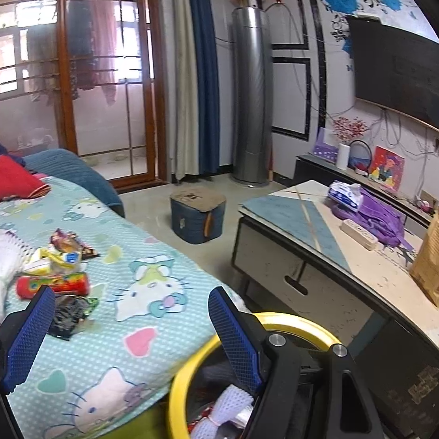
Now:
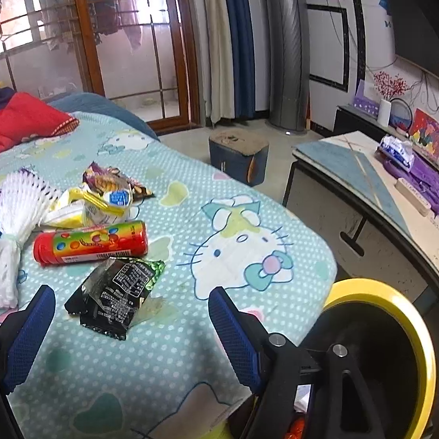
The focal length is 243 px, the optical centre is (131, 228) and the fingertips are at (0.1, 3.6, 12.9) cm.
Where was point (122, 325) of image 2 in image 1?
[68, 332]
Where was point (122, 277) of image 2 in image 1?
[69, 306]
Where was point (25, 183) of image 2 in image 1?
[10, 242]
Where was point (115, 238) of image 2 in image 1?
[67, 283]
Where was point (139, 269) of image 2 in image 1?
[80, 302]
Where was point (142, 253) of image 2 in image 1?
[84, 293]
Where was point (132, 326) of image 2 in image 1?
[74, 333]
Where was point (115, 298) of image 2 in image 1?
[65, 317]
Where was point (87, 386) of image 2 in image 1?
[46, 366]
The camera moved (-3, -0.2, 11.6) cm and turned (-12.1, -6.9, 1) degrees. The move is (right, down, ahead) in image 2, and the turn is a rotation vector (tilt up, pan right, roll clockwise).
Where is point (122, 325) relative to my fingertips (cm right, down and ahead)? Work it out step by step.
Match in image 1: (68, 332)
Lens distortion: too large to triangulate
Estimated depth ≈ 14.1 cm
Right of the camera ≈ -0.6 cm
Down from the camera ≈ 6.0 cm
From the fingertips = (right, down, depth) - fingertips = (-0.6, 6.0, 14.1) - (0.1, 3.6, 12.9) = (-0.7, 2.4, 1.2) cm
Between the fingers? no
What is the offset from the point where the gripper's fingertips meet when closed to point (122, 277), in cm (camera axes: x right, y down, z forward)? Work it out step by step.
Match in image 1: (69, 306)
Lens distortion: too large to triangulate
Estimated depth ≈ 16.7 cm
Right of the camera ≈ -0.7 cm
Down from the camera ≈ 3.5 cm
From the fingertips = (right, down, depth) - fingertips = (-0.7, 3.5, 16.7) - (0.1, 3.6, 12.9) = (-0.8, -0.1, 3.8) cm
Between the fingers? no
